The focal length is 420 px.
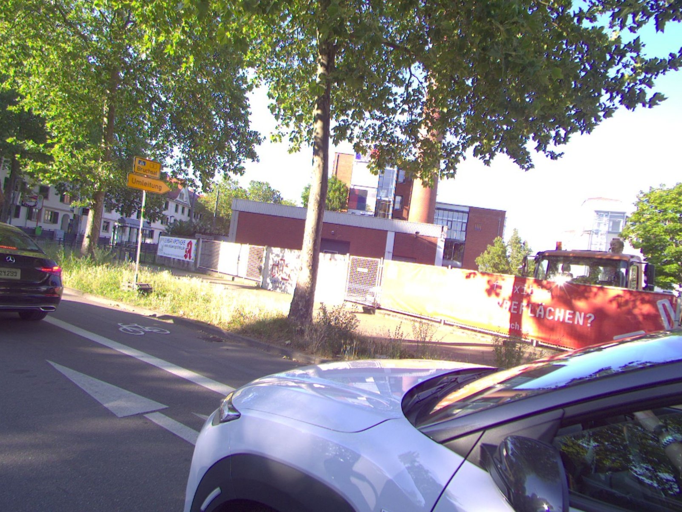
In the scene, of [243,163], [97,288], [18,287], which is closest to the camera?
[18,287]

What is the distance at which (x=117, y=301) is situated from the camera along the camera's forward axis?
9919mm

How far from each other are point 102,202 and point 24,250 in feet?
36.4

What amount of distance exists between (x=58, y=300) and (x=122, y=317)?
7.59 ft

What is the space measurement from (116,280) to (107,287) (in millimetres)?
1333

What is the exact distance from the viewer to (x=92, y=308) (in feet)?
29.1

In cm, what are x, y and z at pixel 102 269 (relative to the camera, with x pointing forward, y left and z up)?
(1282, 739, -40)

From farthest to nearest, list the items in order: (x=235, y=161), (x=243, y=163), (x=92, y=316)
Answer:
(x=235, y=161), (x=243, y=163), (x=92, y=316)

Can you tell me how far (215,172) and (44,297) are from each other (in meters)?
14.5

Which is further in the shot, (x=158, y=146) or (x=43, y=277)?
(x=158, y=146)

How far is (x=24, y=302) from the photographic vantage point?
18.6 ft

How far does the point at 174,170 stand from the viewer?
1969 centimetres

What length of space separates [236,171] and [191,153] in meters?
3.72

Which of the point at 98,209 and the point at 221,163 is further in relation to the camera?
the point at 221,163

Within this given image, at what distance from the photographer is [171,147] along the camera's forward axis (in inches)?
769

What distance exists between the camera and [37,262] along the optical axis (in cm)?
581

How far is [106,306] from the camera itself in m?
9.34

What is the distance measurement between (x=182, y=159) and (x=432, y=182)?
15.0 metres

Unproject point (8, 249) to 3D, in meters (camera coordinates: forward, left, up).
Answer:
(5.88, 4.72, 0.09)

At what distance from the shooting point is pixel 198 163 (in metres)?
18.5

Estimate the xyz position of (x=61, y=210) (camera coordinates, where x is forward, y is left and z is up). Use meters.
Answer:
(57.09, 38.38, 5.97)

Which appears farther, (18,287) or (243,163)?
(243,163)

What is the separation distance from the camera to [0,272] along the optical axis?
5472 millimetres
